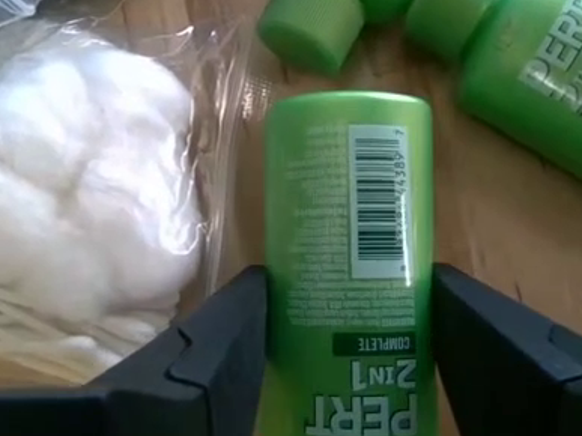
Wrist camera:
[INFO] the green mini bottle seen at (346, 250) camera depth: 9.4 cm
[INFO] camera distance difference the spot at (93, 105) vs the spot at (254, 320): 2.9 cm
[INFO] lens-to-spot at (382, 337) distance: 9.3 cm
